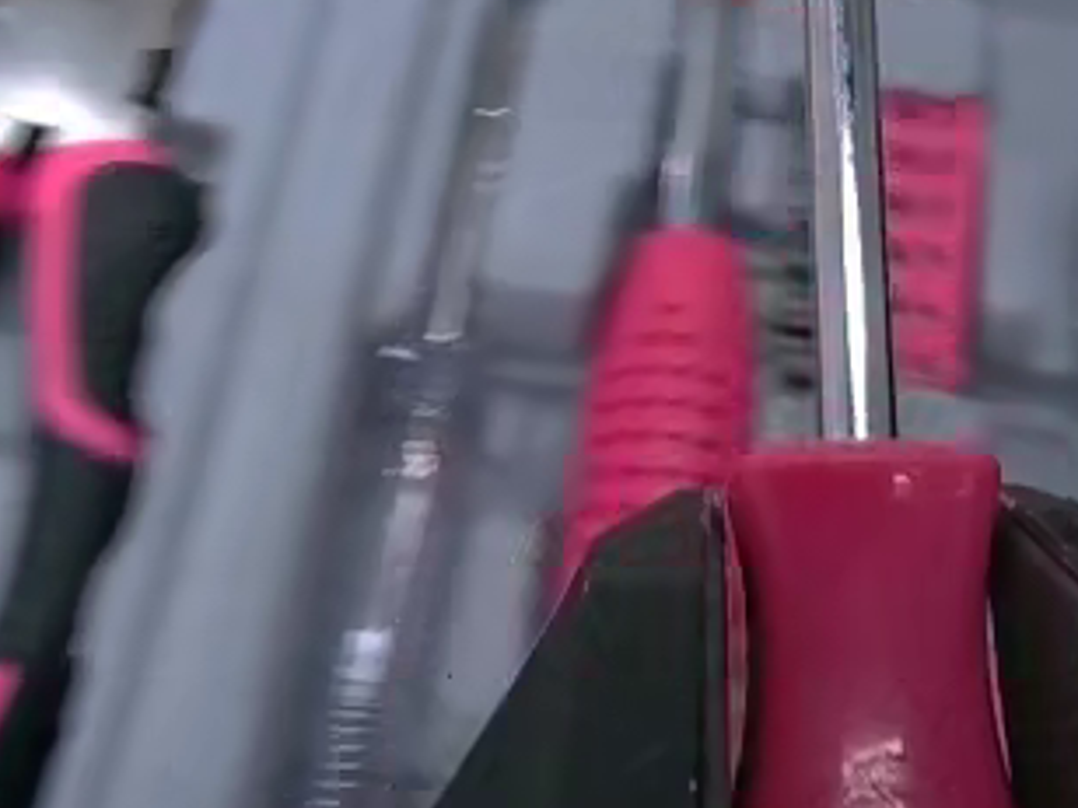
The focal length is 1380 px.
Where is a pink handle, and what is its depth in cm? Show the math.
Pixel: (666, 431)
Edges: (585, 397), (749, 431)
Size in pixels = sqrt((749 - 585)**2 + (431 - 397)**2) = 167 px
Actual size ~ 2.1 cm
Distance = focal length * actual size / size in pixels = 1380 * 2.1 / 167 = 17.4 cm
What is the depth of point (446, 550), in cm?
17.0
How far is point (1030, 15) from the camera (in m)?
0.210
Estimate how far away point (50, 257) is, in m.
0.171
